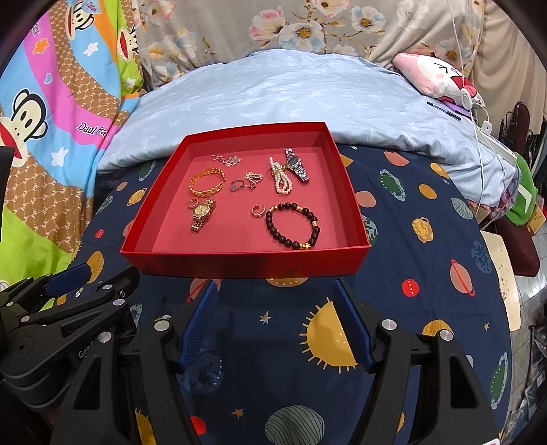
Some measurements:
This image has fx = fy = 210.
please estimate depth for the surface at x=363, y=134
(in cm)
The camera is 32cm from the surface at x=363, y=134.
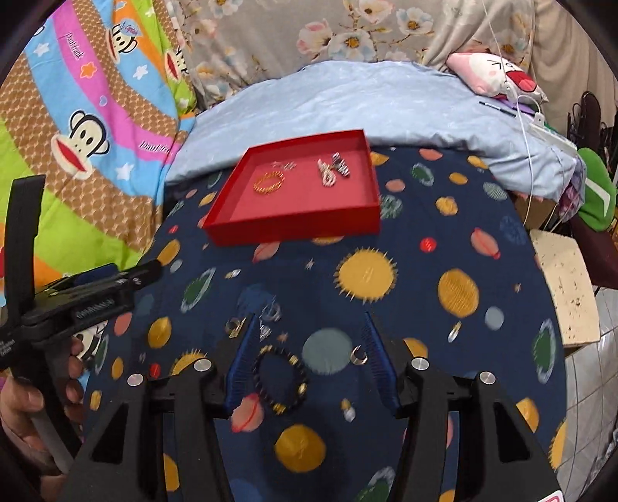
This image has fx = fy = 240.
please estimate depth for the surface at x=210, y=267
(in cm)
The camera is 33cm from the surface at x=210, y=267.
